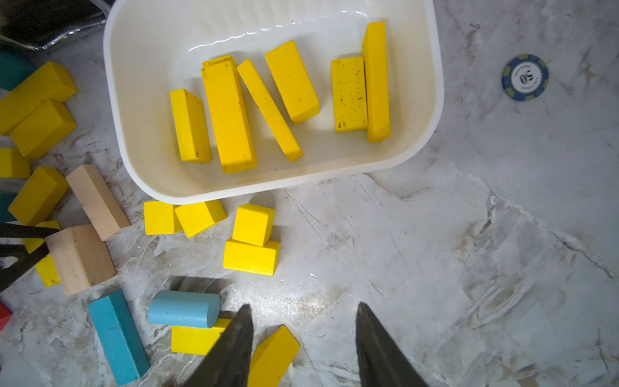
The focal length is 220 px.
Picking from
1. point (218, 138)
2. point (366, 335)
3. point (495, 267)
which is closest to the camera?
point (366, 335)

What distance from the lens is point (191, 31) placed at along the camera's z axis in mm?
205

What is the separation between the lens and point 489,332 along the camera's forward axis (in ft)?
0.71

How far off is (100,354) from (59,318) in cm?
6.1

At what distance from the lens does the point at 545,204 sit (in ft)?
0.68

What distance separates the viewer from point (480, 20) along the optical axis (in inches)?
8.11

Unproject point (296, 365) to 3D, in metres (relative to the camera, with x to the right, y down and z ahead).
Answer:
(-0.009, 0.173, 0.232)

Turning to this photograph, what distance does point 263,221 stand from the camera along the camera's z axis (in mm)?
197

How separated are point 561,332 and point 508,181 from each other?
0.15 meters

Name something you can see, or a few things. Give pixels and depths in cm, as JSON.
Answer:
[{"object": "poker chip", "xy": [525, 76], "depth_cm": 20.3}, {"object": "white tray", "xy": [113, 100], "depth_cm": 16.5}]

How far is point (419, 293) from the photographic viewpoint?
0.22 m

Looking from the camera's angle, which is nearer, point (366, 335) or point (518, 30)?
point (366, 335)

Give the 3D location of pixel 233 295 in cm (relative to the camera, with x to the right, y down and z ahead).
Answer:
(-7.7, 10.4, 23.4)

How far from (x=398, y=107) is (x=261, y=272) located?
0.625 feet

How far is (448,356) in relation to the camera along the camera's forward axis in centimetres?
22.0

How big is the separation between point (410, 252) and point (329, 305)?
0.10 metres

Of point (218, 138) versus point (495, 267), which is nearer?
point (218, 138)

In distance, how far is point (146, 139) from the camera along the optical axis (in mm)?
184
